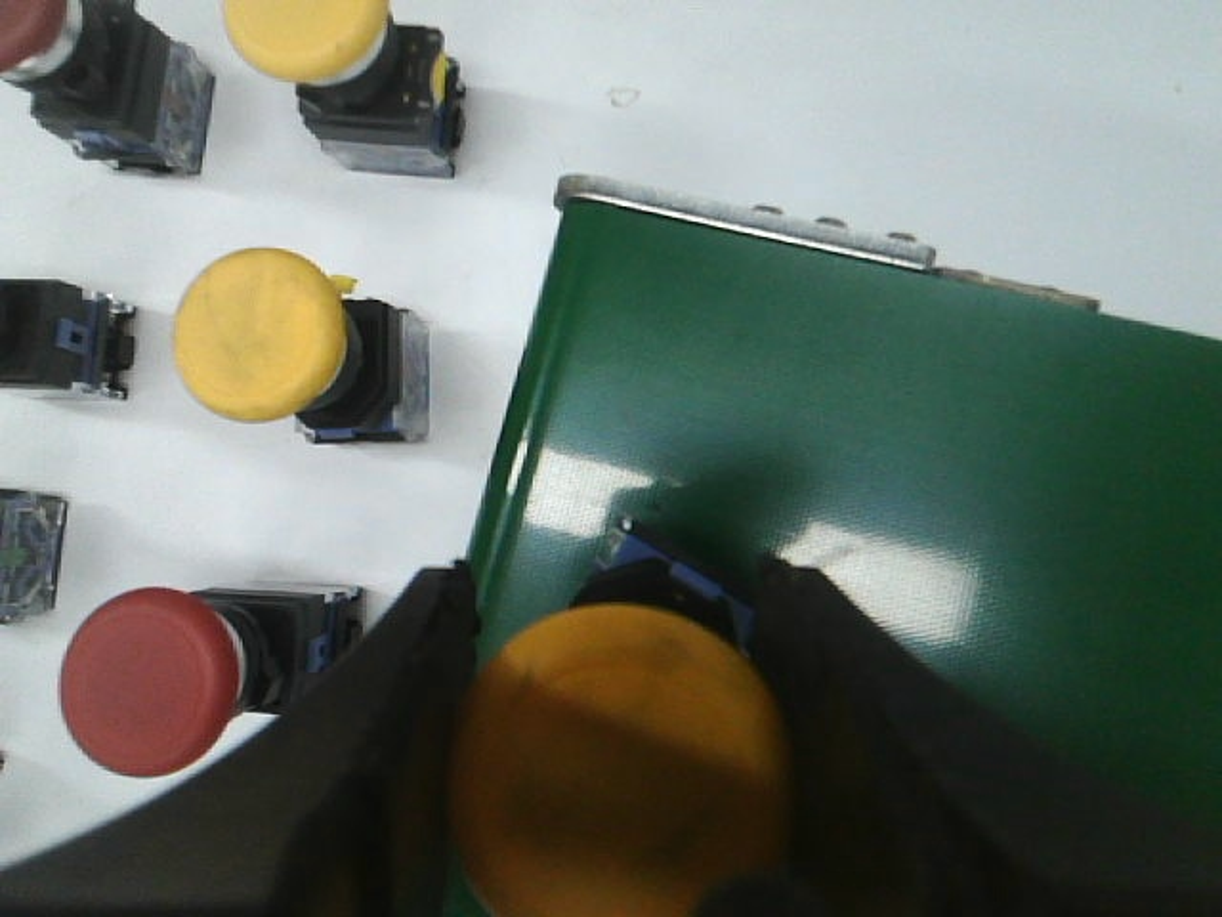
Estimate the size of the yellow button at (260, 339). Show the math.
True size ≈ 3.6 cm
Edges: (260, 249), (260, 419)
Apparent size = 419 − 249 = 170 px
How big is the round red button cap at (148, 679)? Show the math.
True size ≈ 3.7 cm
Edges: (148, 589), (148, 774)
Apparent size = 774 − 589 = 185 px
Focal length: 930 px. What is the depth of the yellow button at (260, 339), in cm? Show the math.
Depth = focal length × true size ÷ apparent size = 930 × 3.6 ÷ 170 = 19.7 cm
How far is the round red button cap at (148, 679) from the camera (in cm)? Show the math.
Depth = focal length × true size ÷ apparent size = 930 × 3.7 ÷ 185 = 18.6 cm
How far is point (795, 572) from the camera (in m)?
0.120
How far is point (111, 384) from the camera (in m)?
0.275
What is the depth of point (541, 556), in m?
0.193
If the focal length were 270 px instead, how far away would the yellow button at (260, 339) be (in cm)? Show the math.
Depth = focal length × true size ÷ apparent size = 270 × 3.6 ÷ 170 = 5.7 cm
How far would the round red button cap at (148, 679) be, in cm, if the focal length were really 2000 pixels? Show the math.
Depth = focal length × true size ÷ apparent size = 2000 × 3.7 ÷ 185 = 40.0 cm
